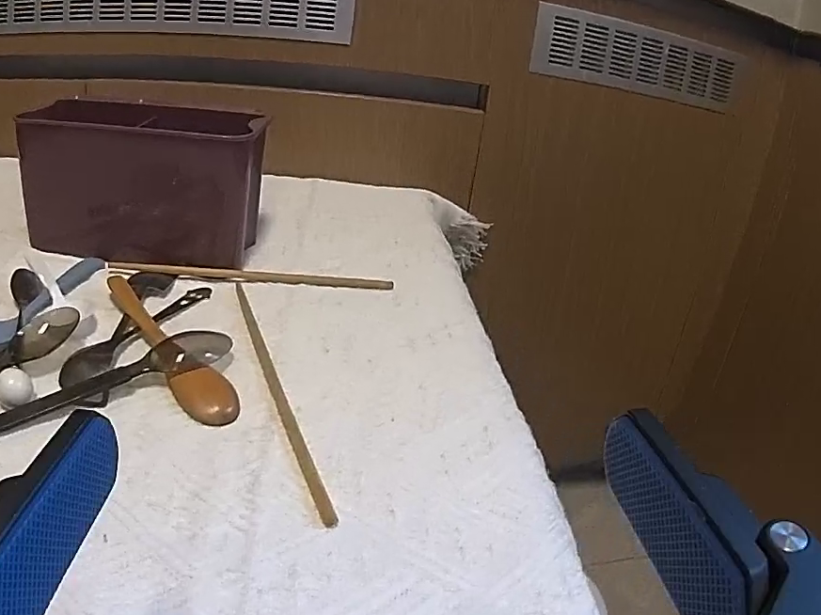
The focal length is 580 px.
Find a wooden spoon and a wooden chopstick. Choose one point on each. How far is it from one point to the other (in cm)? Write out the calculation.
Wooden spoon: at (199, 387), depth ~ 27.9 cm
Wooden chopstick: at (199, 273), depth ~ 39.6 cm
Difference in the image plane ~ 6.1 cm
Depth difference = 39.6 - 27.9 = 11.7 cm
Straight-line distance = sqrt(difference in the image plane**2 + depth difference**2) = sqrt(6.1**2 + 11.7**2) = 13.2 cm
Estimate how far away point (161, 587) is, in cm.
18.1
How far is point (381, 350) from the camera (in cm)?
34.6
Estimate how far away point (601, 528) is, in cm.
79.0
